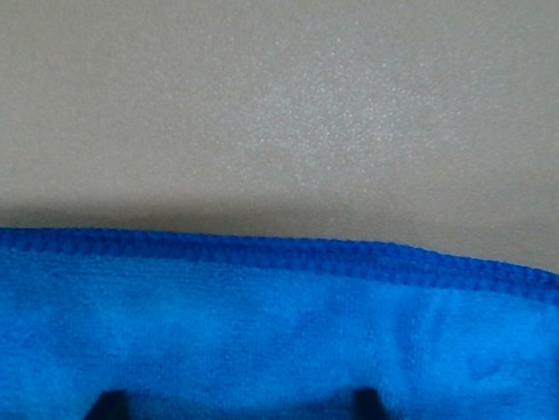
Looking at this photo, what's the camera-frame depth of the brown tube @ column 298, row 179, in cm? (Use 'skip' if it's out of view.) skip
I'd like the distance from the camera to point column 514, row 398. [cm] 14.7
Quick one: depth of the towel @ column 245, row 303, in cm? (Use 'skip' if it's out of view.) 14.1
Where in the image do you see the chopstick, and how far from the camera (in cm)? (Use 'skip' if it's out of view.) skip
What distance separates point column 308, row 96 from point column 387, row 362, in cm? 7.8
